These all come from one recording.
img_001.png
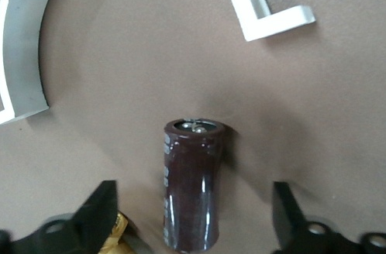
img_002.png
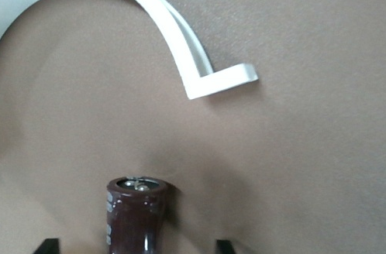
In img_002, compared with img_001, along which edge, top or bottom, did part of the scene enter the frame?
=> Top
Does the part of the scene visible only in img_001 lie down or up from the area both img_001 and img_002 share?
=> Down
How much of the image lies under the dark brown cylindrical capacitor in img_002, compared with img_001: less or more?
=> Less
